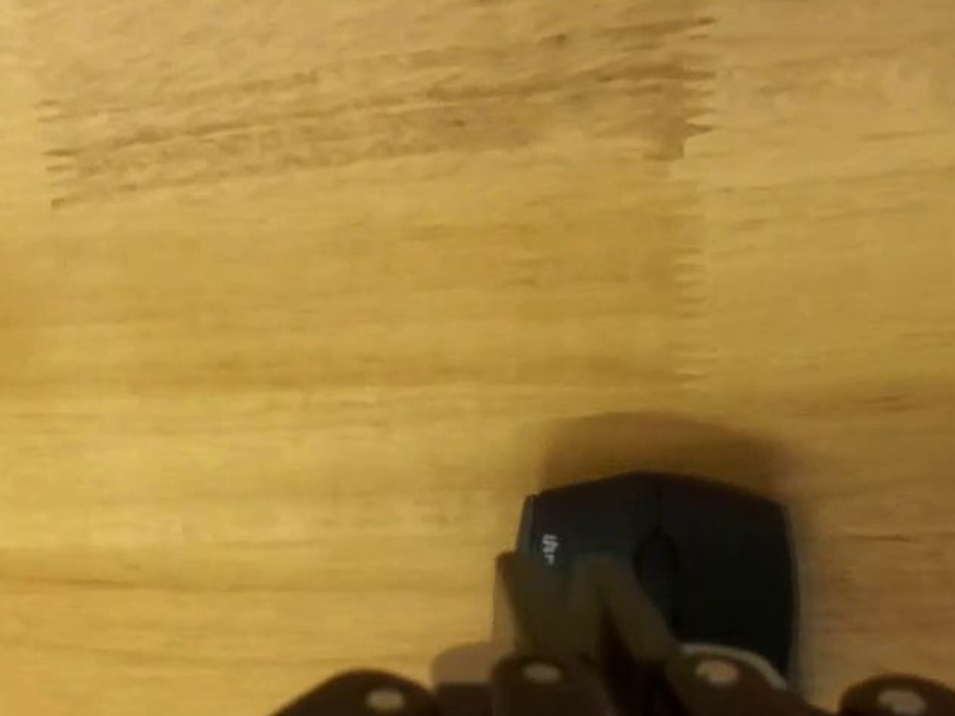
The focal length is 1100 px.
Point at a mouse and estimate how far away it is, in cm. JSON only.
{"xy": [701, 533], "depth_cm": 21.2}
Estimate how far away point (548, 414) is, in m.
0.236
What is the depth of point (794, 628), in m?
0.215
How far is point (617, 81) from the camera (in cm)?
21.5
